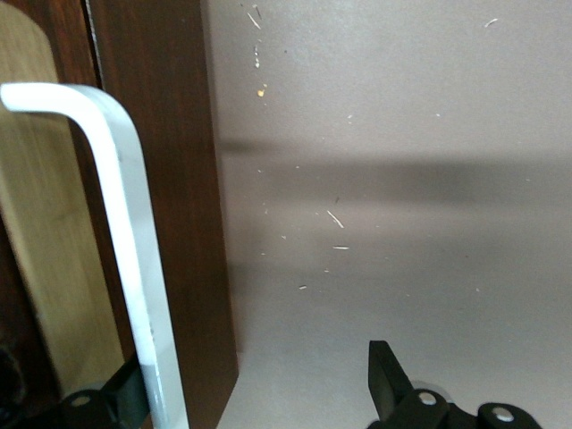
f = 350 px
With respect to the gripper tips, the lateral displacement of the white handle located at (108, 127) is 4.4 centimeters left.
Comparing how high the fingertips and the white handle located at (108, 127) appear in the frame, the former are lower.
